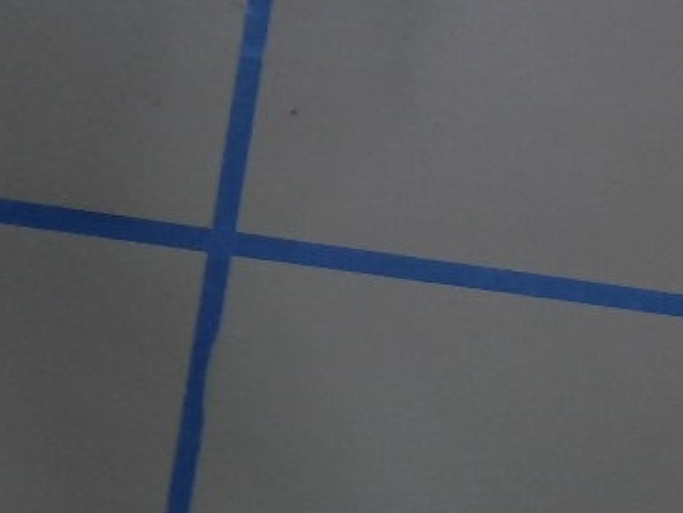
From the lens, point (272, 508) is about 0.368 metres away.
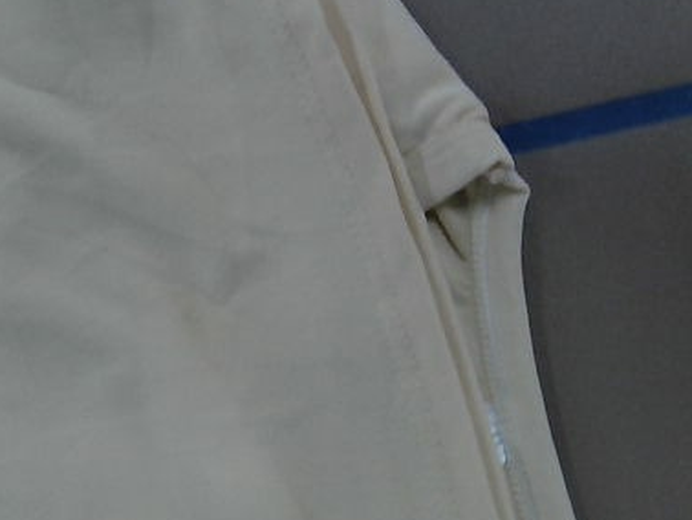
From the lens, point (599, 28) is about 0.265 metres away.
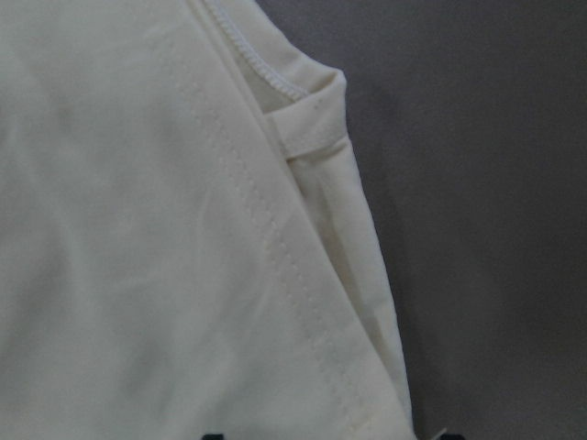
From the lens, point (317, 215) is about 0.150 metres away.
